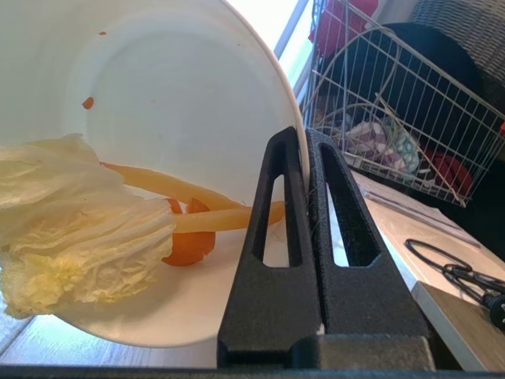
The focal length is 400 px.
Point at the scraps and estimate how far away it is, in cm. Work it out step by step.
Pixel: (55, 223)
Edge pixels: (51, 140), (83, 301)
Apparent size = √((83 - 51)² + (301 - 140)²) = 164 px
True size ≈ 6.0 cm
Depth = focal length · true size / apparent size = 400 · 6.0 / 164 = 14.6 cm
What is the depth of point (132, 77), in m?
0.16
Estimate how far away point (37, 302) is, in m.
0.14
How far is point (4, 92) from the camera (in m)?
0.14
